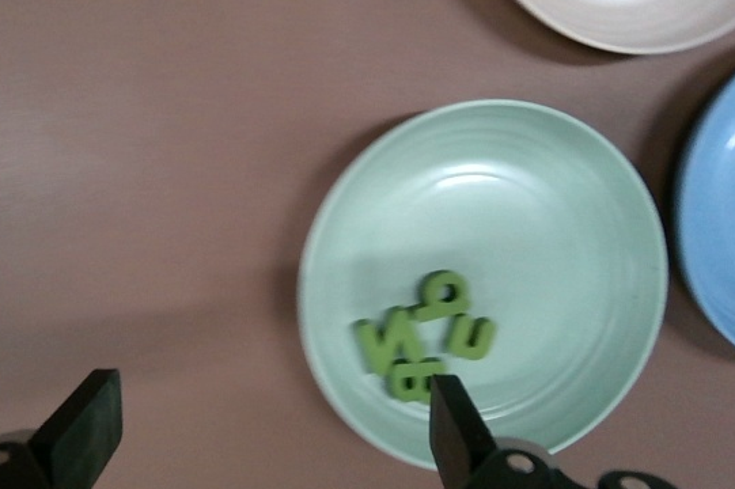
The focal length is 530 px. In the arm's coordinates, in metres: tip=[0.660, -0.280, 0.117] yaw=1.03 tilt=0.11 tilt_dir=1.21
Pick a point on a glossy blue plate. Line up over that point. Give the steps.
Glossy blue plate: at (708, 184)
Going straight down, the gripper lands at: (266, 299)
Gap right in the image ≈ 0.247 m
Gap up in the image ≈ 0.057 m
Image right, in the arm's axes = (cos(yaw), sin(yaw)) = (cos(1.03), sin(1.03)) = (0.515, 0.857)
Image up, in the arm's axes = (-sin(yaw), cos(yaw)) = (-0.857, 0.515)
Move = gap right * image right + gap up * image up = 0.247 * (0.515, 0.857) + 0.057 * (-0.857, 0.515) = (0.078, 0.241) m
Target = tip + move = (0.660, -0.280) + (0.078, 0.241) = (0.738, -0.039) m
Distance to move = sqrt(0.078^2 + 0.241^2) = 0.253 m
Lined up before the move (within 0.02 m)? 0.253 >= 0.02, so no
